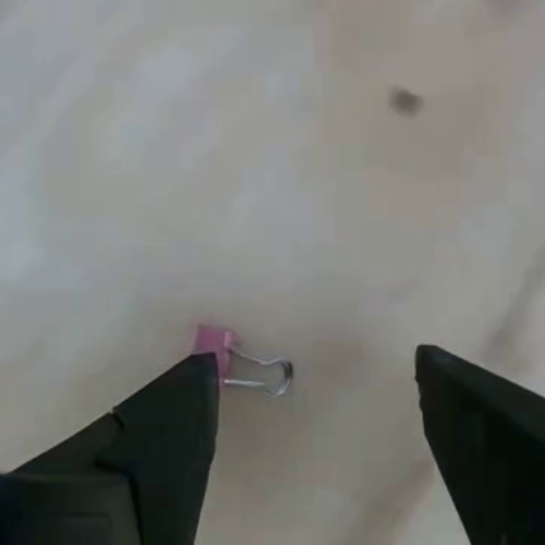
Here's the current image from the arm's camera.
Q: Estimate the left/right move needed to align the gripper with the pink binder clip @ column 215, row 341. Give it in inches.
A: left: 0.9 inches
